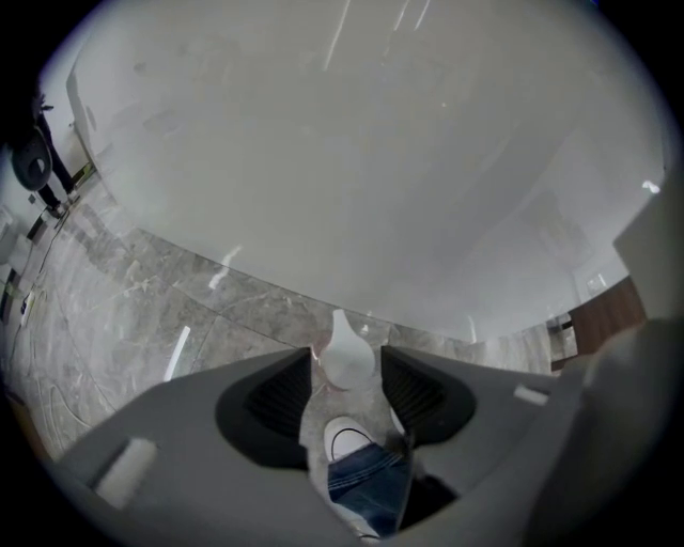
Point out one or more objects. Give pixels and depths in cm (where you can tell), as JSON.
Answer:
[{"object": "floor", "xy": [160, 311]}, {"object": "bathtub", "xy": [374, 160], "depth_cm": 19.5}, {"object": "bottle", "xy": [347, 363]}]

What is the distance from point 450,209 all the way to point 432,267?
11.5 cm

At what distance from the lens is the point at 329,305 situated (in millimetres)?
392

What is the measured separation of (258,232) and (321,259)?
0.141 meters

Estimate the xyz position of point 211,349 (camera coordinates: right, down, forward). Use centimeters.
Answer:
(-28.7, 16.7, 26.6)

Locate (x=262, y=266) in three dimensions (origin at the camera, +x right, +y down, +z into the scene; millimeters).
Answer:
(-195, -13, 354)

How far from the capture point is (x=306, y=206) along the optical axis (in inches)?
10.02

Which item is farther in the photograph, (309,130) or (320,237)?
(320,237)

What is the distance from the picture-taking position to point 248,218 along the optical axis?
28.0cm

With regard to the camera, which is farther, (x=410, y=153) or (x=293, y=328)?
(x=293, y=328)

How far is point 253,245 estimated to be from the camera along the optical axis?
1.046 feet

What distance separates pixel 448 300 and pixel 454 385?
351 millimetres

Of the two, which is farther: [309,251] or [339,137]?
[309,251]

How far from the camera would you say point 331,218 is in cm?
26.2

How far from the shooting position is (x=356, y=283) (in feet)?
1.134

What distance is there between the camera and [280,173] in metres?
0.223

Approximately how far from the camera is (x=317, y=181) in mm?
226

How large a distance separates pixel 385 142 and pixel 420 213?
11.6 cm
